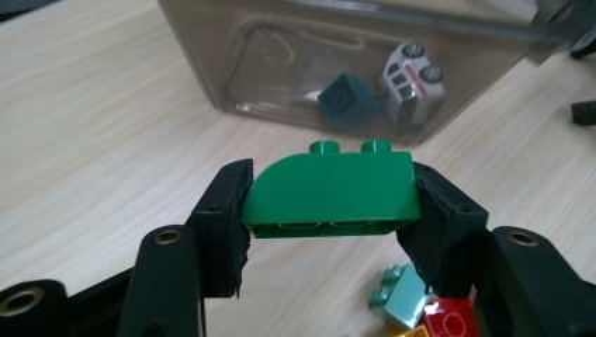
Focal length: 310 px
Estimate the real-world distance between the white toy car at (411, 75) and the green curved-top plastic brick at (331, 193). No need to be exact. 125 mm
Estimate the real-world distance between the dark teal block at (345, 100) and the spot at (577, 222). No need to be exact. 201 mm
Estimate the real-world distance between the spot at (343, 111) and the spot at (551, 202). No need to be exact. 179 mm
Estimate the real-world distance between the spot at (141, 159) and the spot at (354, 208). No need to be exact. 213 mm
Estimate the real-world distance between the spot at (190, 35) and the spot at (197, 218). No need to be exact. 149 mm
How far does the camera sit from the green curved-top plastic brick at (331, 193)? No need to be exact. 78 mm
At what distance from the camera does the dark teal block at (345, 100) appear? No need to be exact. 208 mm
Find how much deeper the spot at (343, 111) is than the white toy car at (411, 75) in this image. No need to be exact. 47 mm
